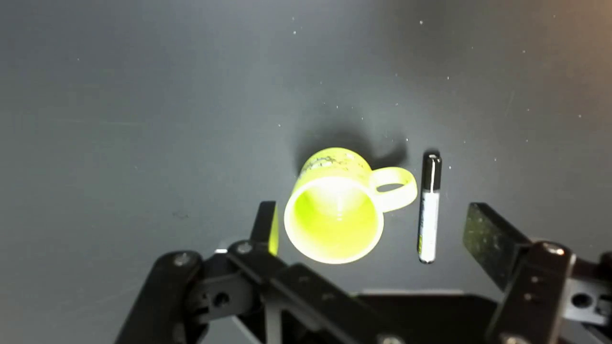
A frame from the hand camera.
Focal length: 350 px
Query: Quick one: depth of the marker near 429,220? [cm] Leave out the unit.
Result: 38.3
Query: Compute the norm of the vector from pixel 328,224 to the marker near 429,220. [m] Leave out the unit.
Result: 0.110
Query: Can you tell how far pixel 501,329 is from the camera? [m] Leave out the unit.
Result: 0.073
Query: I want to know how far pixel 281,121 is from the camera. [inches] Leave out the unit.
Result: 14.9
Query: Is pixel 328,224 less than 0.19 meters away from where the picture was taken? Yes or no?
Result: no
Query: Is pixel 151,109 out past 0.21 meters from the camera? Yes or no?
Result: yes
